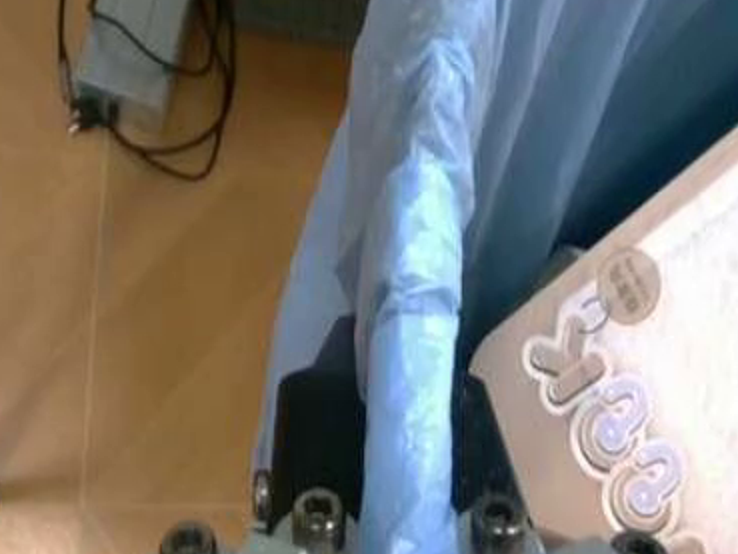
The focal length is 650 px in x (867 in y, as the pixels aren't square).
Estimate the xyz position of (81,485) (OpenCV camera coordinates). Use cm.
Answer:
(-34.2, 18.5, 74.5)

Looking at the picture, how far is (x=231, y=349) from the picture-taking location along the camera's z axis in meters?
0.859

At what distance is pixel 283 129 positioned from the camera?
0.996 meters

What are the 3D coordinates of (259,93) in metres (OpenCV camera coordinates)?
(-0.166, -0.207, 1.007)

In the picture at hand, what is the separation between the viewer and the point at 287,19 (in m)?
1.029

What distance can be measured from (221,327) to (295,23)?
39.0 cm

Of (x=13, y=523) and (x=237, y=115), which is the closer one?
(x=13, y=523)

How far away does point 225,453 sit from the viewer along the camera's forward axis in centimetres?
80.9

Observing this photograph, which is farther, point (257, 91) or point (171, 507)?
point (257, 91)

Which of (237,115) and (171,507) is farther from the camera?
(237,115)

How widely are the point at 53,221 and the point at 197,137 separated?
0.221m

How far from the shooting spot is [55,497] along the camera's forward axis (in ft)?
2.399

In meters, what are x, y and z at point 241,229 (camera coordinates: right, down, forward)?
(-0.179, -0.050, 0.922)

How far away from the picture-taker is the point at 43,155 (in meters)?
0.876

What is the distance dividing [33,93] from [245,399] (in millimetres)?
444

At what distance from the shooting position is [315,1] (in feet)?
3.384

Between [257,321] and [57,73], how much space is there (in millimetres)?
397

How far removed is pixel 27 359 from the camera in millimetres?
777

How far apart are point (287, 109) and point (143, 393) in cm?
39.6

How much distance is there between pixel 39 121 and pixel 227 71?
27.6 centimetres

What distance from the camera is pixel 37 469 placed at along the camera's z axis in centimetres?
73.5
